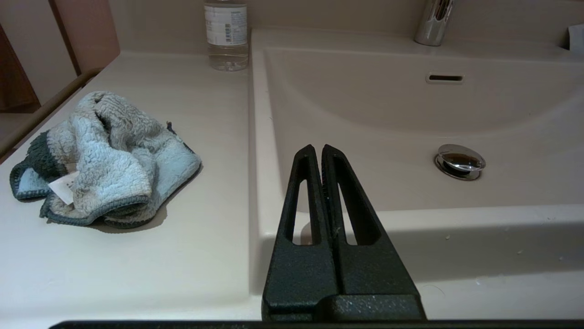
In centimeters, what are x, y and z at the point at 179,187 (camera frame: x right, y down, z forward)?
(-9.9, 1.6, 26.1)

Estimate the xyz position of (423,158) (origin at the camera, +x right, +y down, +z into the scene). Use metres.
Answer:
(0.191, -0.015, 0.430)

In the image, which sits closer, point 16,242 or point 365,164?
point 16,242

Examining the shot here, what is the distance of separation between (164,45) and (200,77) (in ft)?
0.394

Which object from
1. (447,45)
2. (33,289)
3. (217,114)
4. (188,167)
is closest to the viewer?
(33,289)

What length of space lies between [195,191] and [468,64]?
45.9cm

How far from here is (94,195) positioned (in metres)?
0.202

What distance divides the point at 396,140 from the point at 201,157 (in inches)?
12.03

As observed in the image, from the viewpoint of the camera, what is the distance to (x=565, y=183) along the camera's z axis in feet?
1.308

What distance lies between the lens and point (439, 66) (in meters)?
0.462

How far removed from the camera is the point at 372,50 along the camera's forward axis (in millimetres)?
448

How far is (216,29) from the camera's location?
43.4 cm

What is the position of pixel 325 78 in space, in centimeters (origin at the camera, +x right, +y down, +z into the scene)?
(5.0, -13.4, 44.1)

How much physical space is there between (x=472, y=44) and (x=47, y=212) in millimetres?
654

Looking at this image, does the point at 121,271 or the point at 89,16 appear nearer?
the point at 121,271

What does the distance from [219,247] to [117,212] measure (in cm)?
7.7

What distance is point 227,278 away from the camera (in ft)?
0.652

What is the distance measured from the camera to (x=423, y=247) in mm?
184

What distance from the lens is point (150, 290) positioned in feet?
0.619

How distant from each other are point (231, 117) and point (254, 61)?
0.071 meters

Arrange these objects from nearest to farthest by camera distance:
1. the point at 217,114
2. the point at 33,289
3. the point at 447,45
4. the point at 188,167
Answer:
the point at 33,289
the point at 188,167
the point at 217,114
the point at 447,45

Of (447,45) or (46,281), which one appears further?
(447,45)

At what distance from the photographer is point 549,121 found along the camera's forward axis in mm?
495
